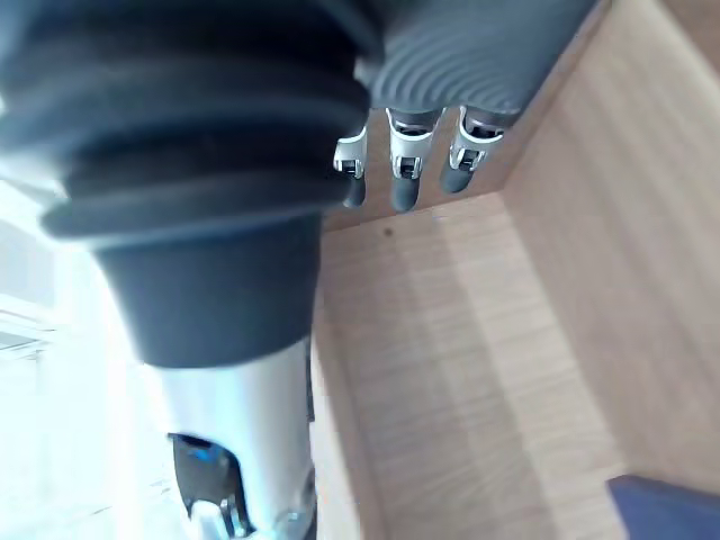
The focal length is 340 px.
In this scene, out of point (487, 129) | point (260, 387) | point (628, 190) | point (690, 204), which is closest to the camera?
point (260, 387)

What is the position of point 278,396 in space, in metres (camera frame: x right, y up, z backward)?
(-0.014, -0.022, -0.065)

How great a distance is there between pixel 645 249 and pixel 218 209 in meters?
0.442

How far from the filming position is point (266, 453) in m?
0.065

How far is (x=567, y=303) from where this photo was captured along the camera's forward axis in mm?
486

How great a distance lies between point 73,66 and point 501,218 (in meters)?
0.648

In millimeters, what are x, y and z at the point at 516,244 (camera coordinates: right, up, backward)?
(292, 69, -592)

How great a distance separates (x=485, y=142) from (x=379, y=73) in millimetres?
83

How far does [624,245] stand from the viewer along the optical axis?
36.8cm

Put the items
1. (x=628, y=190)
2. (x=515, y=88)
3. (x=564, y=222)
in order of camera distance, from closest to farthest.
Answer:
(x=515, y=88)
(x=628, y=190)
(x=564, y=222)

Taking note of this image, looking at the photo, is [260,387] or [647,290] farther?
[647,290]

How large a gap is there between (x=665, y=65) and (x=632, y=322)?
26.3 centimetres

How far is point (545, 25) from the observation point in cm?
6.9

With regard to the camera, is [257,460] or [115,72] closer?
[115,72]

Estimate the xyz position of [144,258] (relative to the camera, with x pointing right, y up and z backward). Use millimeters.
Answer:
(-32, 4, -52)

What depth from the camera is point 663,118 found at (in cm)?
28.9

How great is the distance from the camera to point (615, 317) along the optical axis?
0.411 m

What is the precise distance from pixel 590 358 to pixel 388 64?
54.7 cm

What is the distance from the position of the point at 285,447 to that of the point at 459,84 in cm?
9.3

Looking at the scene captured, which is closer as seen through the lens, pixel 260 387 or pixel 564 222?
pixel 260 387

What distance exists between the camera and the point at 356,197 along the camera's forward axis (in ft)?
0.620

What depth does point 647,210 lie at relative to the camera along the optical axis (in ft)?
1.089

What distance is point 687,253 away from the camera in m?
0.307
